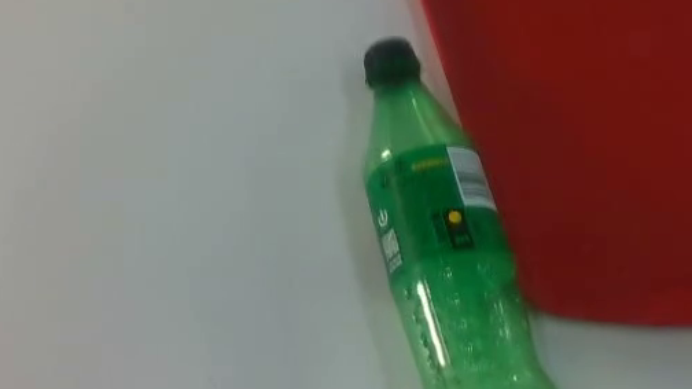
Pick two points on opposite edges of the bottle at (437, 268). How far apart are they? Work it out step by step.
True size ≈ 5.8 cm
Opposite edges: (390, 285), (507, 244)
Size in the image = sqrt((507 - 390)^2 + (285 - 244)^2) = 124 px
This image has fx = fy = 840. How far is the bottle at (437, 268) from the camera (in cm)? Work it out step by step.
Distance from the camera = focal length * true size / size in the image = 840 * 5.8 / 124 = 39.3 cm
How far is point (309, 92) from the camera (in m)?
0.495
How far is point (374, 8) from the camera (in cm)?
52.7
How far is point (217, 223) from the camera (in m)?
0.451
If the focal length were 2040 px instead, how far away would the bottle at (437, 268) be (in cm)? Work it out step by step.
Distance from the camera = focal length * true size / size in the image = 2040 * 5.8 / 124 = 95.4 cm
